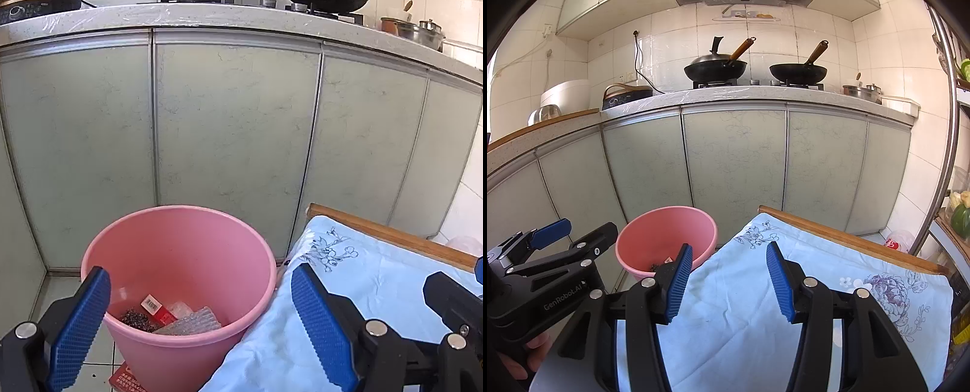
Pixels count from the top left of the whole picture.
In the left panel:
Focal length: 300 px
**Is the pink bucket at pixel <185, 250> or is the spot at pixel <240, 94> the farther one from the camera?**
Looks like the spot at pixel <240, 94>.

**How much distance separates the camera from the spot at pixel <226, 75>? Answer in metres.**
0.640 metres.

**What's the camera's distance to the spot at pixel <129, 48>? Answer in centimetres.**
Around 55.6 centimetres.

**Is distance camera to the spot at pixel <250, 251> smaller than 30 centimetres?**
No.

